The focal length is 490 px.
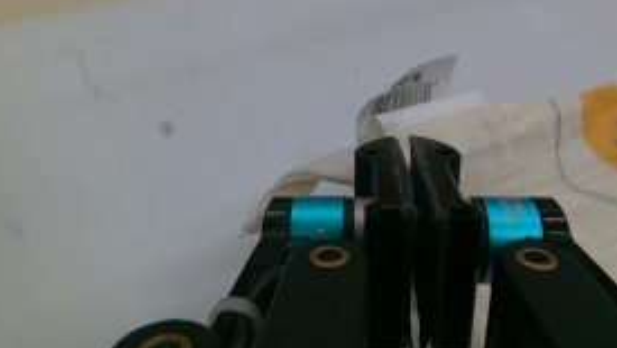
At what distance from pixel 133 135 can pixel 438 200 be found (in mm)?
140

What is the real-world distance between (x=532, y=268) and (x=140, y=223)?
5.19 inches

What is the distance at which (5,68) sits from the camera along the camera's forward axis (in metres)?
0.212

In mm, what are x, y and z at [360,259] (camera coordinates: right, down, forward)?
(8, 12, 71)

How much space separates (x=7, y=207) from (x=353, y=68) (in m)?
0.138

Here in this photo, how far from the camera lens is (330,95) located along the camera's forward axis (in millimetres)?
201

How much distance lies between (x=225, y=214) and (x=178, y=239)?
0.055 feet

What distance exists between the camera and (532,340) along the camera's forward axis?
0.060 meters

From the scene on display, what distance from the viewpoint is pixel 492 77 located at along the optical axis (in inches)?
8.18

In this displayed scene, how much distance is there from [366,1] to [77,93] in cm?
14.0

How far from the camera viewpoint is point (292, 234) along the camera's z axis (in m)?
0.084

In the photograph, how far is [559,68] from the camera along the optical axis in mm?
212

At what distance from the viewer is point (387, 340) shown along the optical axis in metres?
0.081

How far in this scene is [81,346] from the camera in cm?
14.2

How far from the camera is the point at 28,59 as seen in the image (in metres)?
0.215

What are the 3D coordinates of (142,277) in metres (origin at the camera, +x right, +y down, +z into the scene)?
(-0.050, 0.031, 0.155)

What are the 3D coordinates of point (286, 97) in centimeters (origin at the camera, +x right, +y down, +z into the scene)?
(-0.9, -3.1, 20.0)

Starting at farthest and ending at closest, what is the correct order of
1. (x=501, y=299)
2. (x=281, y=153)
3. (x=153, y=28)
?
(x=153, y=28), (x=281, y=153), (x=501, y=299)

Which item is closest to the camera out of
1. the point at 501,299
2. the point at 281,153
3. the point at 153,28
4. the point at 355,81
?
the point at 501,299

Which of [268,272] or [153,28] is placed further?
[153,28]

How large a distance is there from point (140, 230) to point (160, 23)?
11.2 centimetres

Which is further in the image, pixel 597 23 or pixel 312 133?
pixel 597 23

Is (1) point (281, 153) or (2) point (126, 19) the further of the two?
(2) point (126, 19)
